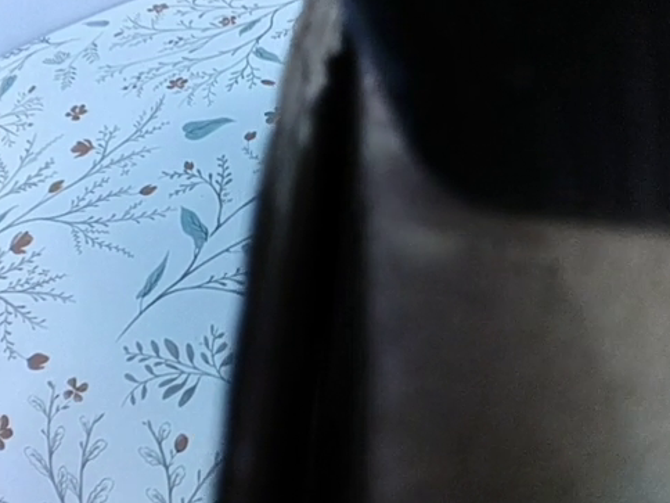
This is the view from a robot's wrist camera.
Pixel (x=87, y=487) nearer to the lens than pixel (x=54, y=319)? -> yes
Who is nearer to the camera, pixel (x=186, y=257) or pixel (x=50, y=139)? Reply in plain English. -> The closer one is pixel (x=186, y=257).
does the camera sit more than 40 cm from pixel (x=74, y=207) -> no
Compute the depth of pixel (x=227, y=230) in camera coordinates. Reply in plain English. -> 23.7 cm.
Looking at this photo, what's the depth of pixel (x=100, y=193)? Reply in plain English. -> Approximately 24.5 cm.
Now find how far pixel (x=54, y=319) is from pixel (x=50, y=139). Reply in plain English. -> About 13.5 cm apart.
